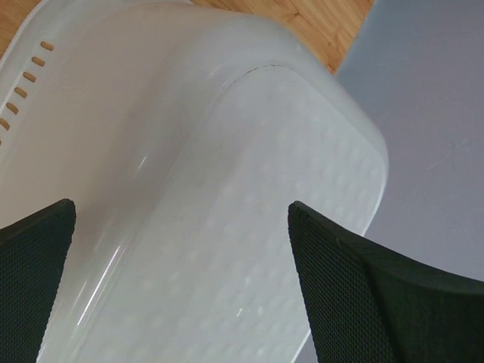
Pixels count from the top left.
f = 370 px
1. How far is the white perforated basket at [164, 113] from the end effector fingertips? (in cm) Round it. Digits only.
4
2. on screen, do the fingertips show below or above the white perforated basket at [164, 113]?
below
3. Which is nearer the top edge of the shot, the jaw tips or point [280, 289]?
the jaw tips
